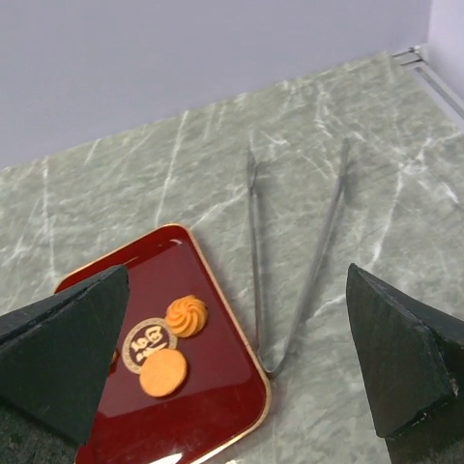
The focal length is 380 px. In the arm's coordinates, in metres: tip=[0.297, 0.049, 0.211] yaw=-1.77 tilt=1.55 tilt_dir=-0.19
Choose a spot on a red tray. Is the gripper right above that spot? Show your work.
Red tray: pixel (222, 401)
Going straight down, the gripper lands at: (304, 406)
Error right in the image ≈ -0.067 m
Error up in the image ≈ 0.006 m
Image right, in the arm's axes = (cos(yaw), sin(yaw)) = (cos(-1.77), sin(-1.77)) = (-0.198, -0.980)
Image up, in the arm's axes = (-sin(yaw), cos(yaw)) = (0.980, -0.198)
Move = error right × image right + error up × image up = -0.067 × (-0.198, -0.980) + 0.006 × (0.980, -0.198) = (0.019, 0.064) m
New position = tip + move = (0.297, 0.049) + (0.019, 0.064) = (0.316, 0.113) m
Length of the move = √(0.019² + 0.064²) = 0.067 m
Lined up (within 0.02 m)? 0.067 ≥ 0.02, so no
